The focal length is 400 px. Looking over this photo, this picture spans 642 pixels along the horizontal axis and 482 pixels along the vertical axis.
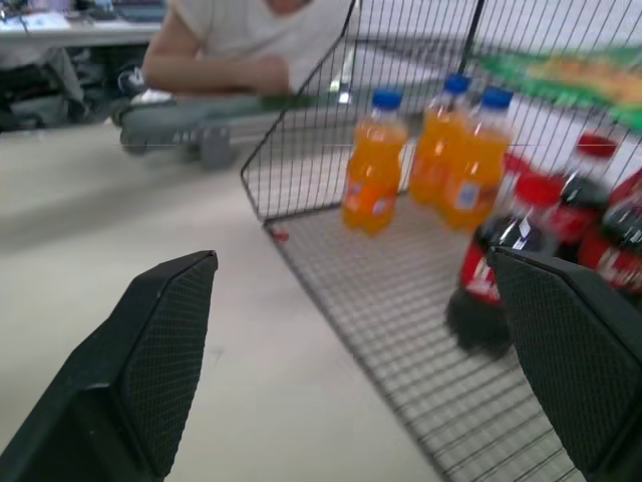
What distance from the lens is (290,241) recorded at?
1.452 ft

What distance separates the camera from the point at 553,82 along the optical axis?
0.743 ft

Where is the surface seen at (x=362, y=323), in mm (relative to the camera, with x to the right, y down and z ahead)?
(41, 74, 352)

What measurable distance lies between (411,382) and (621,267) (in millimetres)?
185

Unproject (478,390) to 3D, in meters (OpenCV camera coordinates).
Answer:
(0.126, 0.117, 0.306)

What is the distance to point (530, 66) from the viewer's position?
0.802 feet

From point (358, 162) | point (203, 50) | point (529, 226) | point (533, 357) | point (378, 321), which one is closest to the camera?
point (533, 357)

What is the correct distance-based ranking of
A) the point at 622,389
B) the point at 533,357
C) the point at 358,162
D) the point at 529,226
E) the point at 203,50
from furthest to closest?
the point at 203,50, the point at 358,162, the point at 529,226, the point at 533,357, the point at 622,389

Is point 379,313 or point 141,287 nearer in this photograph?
point 141,287

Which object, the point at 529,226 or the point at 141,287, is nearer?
the point at 141,287

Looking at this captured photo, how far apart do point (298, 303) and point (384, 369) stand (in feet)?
0.320

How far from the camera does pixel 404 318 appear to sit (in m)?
0.362

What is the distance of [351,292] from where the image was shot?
384 millimetres

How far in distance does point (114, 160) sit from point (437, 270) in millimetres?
473

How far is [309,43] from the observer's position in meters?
0.885

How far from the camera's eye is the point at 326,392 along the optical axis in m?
0.294

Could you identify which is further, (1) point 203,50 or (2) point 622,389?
(1) point 203,50

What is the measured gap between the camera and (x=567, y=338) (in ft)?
0.236

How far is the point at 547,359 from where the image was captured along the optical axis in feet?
0.256

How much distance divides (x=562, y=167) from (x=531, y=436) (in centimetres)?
22.9

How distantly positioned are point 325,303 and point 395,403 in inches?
4.37

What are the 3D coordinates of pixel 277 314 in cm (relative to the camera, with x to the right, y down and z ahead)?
(-3.5, 6.7, 35.3)

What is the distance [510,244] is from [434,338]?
0.374 feet
